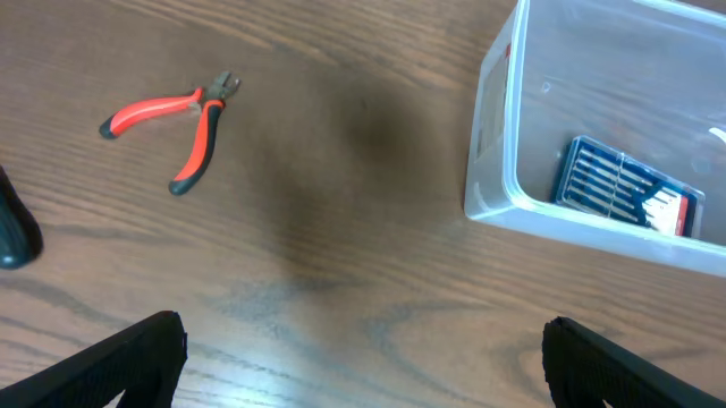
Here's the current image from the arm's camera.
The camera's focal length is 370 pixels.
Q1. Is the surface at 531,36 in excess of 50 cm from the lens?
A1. No

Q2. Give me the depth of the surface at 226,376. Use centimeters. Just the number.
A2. 25.9

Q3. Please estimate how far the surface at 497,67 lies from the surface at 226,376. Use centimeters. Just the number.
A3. 30.3

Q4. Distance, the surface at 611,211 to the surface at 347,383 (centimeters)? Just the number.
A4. 27.0

